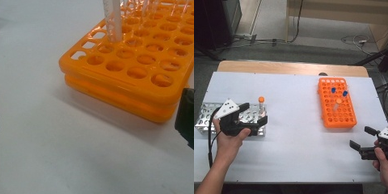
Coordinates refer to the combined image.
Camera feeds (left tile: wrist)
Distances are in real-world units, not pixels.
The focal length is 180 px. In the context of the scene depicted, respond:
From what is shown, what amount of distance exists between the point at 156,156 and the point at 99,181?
5.5 centimetres

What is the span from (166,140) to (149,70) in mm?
68

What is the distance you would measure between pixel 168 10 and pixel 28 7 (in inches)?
13.51

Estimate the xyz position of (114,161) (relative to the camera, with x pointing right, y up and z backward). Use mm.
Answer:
(16, -58, -167)

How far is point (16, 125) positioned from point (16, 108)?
0.027 metres

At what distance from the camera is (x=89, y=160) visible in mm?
167

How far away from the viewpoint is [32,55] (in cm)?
28.9

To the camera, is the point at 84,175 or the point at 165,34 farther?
the point at 165,34

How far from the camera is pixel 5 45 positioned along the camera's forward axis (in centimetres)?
31.8

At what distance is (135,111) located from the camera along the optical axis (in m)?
0.186

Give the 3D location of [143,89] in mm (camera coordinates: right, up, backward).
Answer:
(39, 6, -159)

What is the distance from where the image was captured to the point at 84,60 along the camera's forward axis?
0.189 m

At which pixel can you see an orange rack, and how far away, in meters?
(147, 59), 0.188 meters

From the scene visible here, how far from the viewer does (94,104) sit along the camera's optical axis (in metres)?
0.213

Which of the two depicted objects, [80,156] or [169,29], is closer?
[80,156]

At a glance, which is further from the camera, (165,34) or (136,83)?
(165,34)

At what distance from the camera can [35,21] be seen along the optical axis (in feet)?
1.239

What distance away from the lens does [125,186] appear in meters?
0.152
